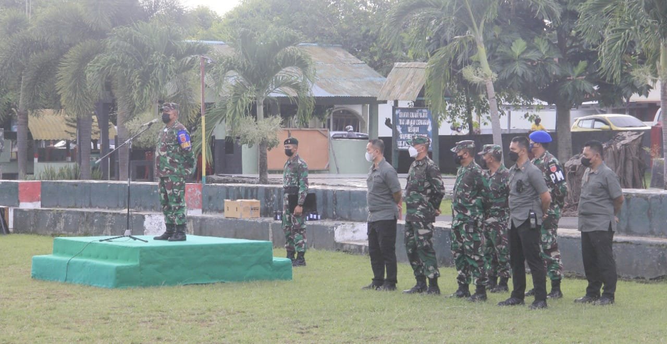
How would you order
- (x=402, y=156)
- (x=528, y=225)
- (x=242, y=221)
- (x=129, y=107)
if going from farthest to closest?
(x=402, y=156) → (x=129, y=107) → (x=242, y=221) → (x=528, y=225)

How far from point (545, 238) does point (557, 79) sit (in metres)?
17.4

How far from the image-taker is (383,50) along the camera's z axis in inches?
1710

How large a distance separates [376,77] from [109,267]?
83.0 ft

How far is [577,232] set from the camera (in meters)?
12.2

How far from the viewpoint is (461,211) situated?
32.5 ft

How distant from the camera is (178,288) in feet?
35.3

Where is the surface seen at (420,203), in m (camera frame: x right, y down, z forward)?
(1.01, 0.36, 10.23)

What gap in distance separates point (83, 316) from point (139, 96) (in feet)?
58.2

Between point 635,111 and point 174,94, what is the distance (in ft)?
116

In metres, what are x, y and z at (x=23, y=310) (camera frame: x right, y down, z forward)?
(-3.20, 1.43, 9.09)

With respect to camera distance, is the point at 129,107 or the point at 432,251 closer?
the point at 432,251

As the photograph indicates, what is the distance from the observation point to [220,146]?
32750 millimetres

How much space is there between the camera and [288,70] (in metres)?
25.6

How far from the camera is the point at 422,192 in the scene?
10.3m

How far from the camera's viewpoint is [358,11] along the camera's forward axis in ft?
152

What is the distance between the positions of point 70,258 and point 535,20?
760 inches

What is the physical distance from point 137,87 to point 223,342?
19214 mm

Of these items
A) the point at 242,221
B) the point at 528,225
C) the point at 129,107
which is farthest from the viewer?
the point at 129,107

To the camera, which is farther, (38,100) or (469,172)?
(38,100)

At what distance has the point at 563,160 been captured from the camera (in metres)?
27.1

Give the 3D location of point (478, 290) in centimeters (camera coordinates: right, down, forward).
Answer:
(163, 132, 987)

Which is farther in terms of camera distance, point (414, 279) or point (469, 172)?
point (414, 279)
